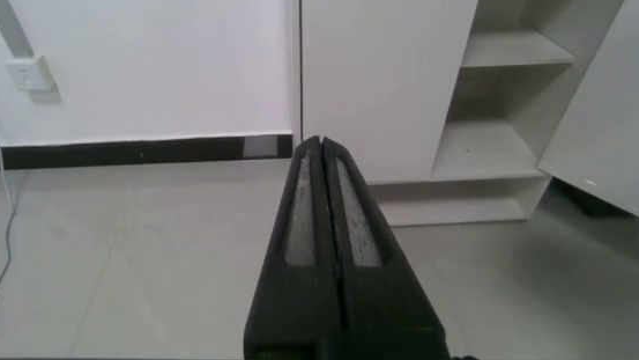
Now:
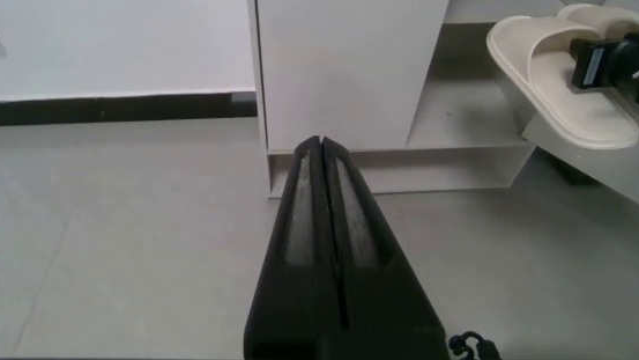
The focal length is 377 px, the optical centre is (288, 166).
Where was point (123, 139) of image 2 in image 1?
[161, 178]
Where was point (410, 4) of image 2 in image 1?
[432, 49]
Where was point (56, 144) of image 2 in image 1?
[99, 183]
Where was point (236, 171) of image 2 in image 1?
[268, 207]
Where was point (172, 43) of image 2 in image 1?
[212, 90]
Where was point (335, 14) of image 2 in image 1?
[368, 59]
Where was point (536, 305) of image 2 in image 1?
[569, 331]
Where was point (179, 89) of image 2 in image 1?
[215, 132]
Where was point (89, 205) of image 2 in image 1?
[131, 239]
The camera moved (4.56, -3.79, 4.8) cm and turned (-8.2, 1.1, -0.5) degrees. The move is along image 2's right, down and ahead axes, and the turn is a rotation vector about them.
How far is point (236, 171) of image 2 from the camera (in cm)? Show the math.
Match in image 1: (268, 207)
Lens distortion: small
Corrected for the turn = (268, 207) rotated by (8.2, -1.1, 0.5) degrees = (261, 153)
Disparity in x = 261 - 236 = 25 px
Pixels from centre = 261 - 288 = -27 px
Depth = (focal length × move right - pixels from centre × move ahead) / disparity = (377 × 4.56 - (-27) × 4.8) / 25 = (1719.12 - (-129.6)) / 25 = 1848.72 / 25 = 73.9 cm
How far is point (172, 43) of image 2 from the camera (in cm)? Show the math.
Match in image 1: (212, 90)
Lens distortion: small
Corrected for the turn = (212, 90) rotated by (8.2, -1.1, 0.5) degrees = (202, 31)
Disparity in x = 202 - 172 = 30 px
Pixels from centre = 202 - 288 = -86 px
Depth = (focal length × move right - pixels from centre × move ahead) / disparity = (377 × 4.56 - (-86) × 4.8) / 30 = (1719.12 - (-412.8)) / 30 = 2131.92 / 30 = 71.1 cm
